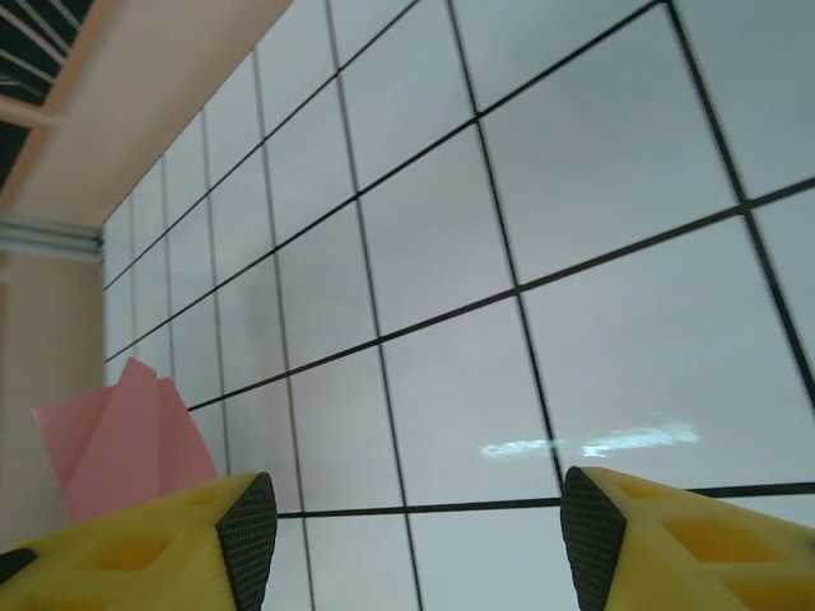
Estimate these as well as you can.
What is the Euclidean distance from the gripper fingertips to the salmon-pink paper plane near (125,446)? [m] 0.27 m
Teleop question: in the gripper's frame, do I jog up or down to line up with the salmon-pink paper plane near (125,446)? down
